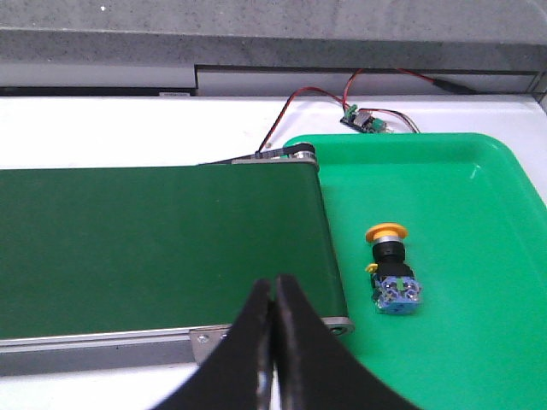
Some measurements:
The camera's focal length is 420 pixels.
Input: Next: the surface at (83, 140) or the surface at (114, 367), which is closer to the camera?
[A] the surface at (83, 140) [B] the surface at (114, 367)
Output: [B]
Input: Estimate depth: the surface at (126, 38).
[A] 45.2 centimeters [B] 302.7 centimeters [C] 160.6 centimeters [D] 85.2 centimeters
Output: [A]
Input: Judging from the image, how far is the surface at (114, 367) from the surface at (83, 140)?
[A] 51.2 centimeters [B] 25.7 centimeters
Output: [B]
Input: What's the distance to the surface at (507, 143) from the camera position?
[A] 25.5 centimeters [B] 51.4 centimeters [C] 36.2 centimeters
Output: [B]
Input: Camera distance of the surface at (136, 227)?
[A] 16.7 centimeters [B] 32.7 centimeters
Output: [B]
Input: What's the range from the camera to the surface at (91, 169)?
[A] 35.8 centimeters [B] 68.3 centimeters [C] 130.4 centimeters
Output: [A]
